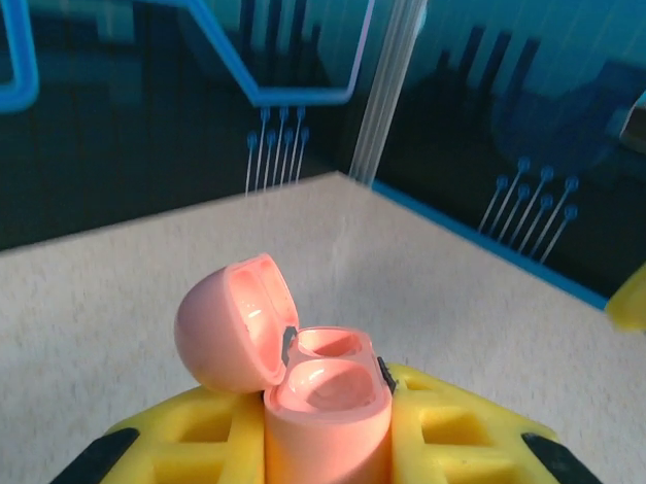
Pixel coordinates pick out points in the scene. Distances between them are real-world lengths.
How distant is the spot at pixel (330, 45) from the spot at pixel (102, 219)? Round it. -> About 40 cm.
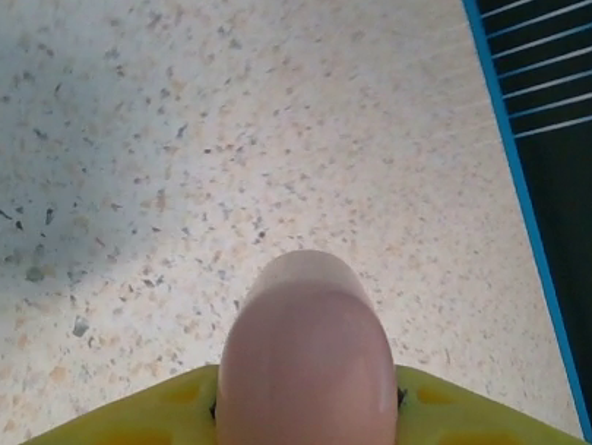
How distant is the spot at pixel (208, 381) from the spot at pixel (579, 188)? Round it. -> About 48 cm.
